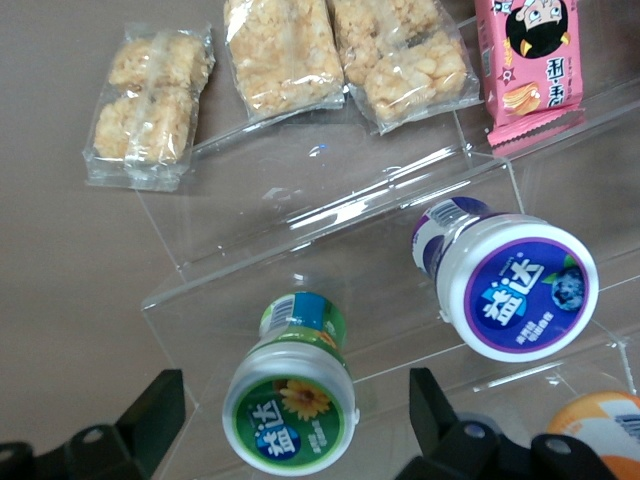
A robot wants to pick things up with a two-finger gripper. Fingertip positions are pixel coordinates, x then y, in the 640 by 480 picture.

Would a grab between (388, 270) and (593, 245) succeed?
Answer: Yes

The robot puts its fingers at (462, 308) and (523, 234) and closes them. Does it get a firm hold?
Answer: No

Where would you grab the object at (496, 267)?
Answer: [[435, 336], [553, 202]]

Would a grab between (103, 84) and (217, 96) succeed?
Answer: Yes

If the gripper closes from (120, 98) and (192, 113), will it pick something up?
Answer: No

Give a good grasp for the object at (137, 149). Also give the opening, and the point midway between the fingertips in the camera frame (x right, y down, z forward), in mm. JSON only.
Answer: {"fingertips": [[96, 95], [216, 116]], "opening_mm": 88, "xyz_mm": [-121, -97, 275]}

